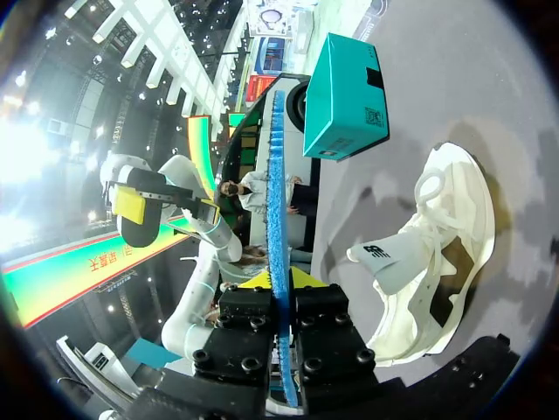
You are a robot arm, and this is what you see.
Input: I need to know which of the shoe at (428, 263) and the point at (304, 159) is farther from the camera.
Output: the point at (304, 159)
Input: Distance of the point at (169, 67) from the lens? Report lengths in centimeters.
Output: 423.3 centimeters
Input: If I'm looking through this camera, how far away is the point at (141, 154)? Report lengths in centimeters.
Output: 427.8 centimeters
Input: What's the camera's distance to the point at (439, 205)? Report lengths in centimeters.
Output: 14.3 centimeters
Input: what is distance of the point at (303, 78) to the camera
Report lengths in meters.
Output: 2.612 meters
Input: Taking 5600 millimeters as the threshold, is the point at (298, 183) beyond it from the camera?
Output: no
